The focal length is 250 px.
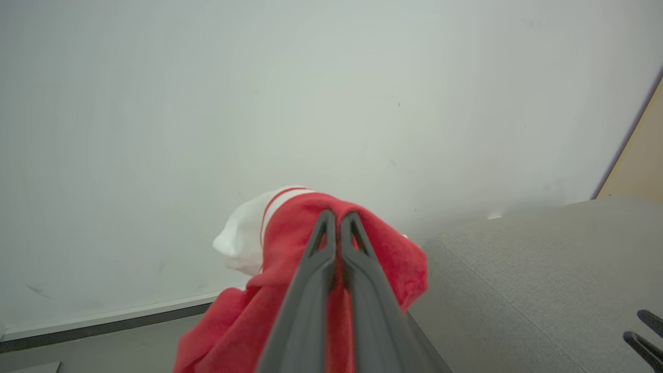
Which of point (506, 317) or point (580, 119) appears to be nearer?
point (506, 317)

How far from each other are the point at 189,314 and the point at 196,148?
1.655ft

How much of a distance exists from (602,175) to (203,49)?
191.7cm

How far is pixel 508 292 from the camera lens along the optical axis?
471mm

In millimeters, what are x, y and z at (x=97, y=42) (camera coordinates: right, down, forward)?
(-401, -266, 406)

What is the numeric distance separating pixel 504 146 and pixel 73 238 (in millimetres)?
1280

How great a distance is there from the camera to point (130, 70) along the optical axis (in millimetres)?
441

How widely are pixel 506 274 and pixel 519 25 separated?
699 mm

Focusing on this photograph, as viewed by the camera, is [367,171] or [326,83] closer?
[326,83]

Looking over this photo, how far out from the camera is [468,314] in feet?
1.663

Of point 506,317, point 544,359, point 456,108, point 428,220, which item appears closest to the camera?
point 544,359

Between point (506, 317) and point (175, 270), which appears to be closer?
point (506, 317)

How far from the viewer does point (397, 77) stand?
63.7cm

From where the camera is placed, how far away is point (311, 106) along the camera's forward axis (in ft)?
1.944

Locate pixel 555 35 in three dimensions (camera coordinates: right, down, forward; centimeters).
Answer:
(70.0, -50.9, 75.0)

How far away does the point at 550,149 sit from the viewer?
1008mm

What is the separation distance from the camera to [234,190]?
2.023 ft

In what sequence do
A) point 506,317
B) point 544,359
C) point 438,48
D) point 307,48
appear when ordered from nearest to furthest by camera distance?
point 544,359 < point 506,317 < point 307,48 < point 438,48

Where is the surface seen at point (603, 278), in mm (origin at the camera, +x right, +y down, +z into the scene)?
(531, 159, 468)

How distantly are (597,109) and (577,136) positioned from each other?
13.3cm

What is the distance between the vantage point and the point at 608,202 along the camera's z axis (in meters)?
0.786

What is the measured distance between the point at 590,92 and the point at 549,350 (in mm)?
1084

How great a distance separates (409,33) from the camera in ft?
1.948
